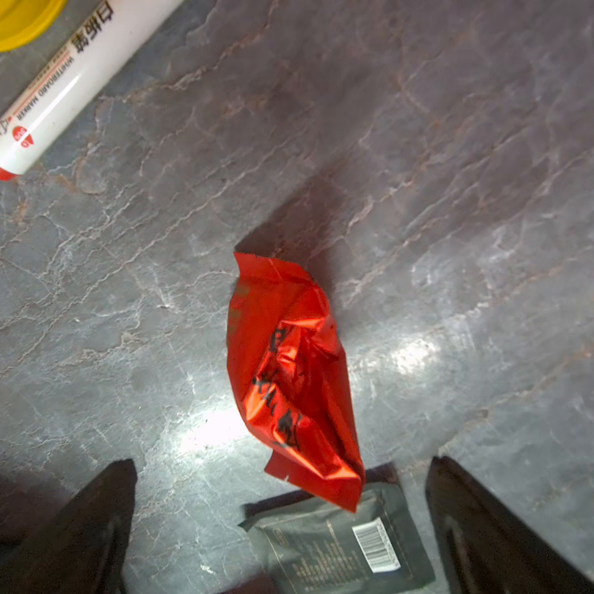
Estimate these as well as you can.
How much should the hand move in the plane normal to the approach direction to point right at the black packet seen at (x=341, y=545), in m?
right by 0.035 m, then down by 0.113 m

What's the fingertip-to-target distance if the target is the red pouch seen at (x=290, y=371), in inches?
approx. 1.4 in

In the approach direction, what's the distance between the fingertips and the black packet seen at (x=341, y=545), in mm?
approx. 45 mm

